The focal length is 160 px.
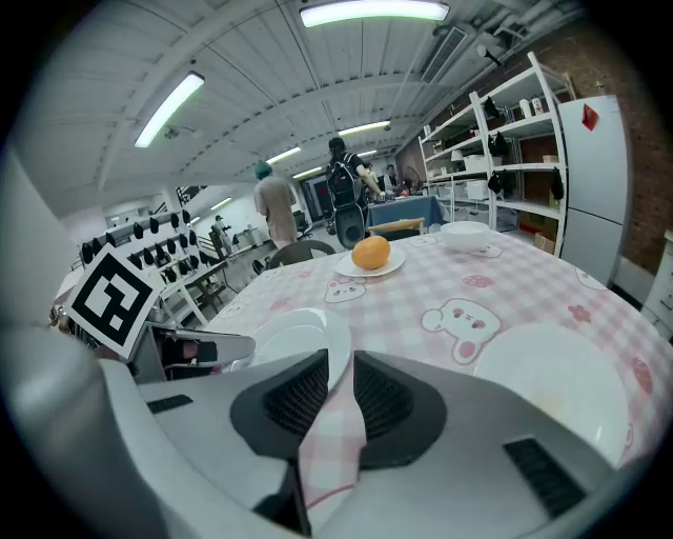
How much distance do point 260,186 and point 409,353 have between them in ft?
6.050

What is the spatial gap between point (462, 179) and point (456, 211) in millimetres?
529

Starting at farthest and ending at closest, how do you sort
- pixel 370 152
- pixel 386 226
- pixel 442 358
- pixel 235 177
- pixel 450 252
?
pixel 370 152
pixel 235 177
pixel 386 226
pixel 450 252
pixel 442 358

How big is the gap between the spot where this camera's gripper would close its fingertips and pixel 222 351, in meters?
0.120

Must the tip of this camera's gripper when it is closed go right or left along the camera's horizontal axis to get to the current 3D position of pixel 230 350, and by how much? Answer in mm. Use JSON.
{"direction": "left", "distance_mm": 111}

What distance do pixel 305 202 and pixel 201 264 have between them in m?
4.161

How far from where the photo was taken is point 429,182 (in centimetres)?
297.9

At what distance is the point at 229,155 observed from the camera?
2711 mm

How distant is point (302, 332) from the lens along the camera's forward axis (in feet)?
0.670

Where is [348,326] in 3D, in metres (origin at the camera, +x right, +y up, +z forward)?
(0.011, -0.070, 0.196)

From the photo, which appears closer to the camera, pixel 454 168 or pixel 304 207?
pixel 454 168

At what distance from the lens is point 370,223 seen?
1.355 m

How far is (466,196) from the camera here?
1.876 m

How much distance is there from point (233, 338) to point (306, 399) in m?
0.123

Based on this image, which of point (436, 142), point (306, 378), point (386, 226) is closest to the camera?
point (306, 378)

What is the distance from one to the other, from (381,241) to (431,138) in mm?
3701

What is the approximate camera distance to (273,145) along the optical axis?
3.170m

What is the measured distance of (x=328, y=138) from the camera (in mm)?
3616

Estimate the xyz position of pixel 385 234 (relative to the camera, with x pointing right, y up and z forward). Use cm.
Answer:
(34.2, 28.7, 115.8)

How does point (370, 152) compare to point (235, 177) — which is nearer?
point (235, 177)

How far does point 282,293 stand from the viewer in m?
0.335

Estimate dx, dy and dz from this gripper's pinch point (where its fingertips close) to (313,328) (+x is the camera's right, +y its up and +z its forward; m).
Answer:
(-0.028, -0.023, 0.098)

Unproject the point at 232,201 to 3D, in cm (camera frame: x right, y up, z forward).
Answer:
(-357.6, 235.3, 444.1)

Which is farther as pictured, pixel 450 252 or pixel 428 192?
pixel 428 192

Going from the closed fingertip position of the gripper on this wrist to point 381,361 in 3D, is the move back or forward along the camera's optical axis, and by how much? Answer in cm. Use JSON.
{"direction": "back", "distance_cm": 2.4}

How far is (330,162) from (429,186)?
2.684m

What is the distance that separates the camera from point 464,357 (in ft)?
0.370
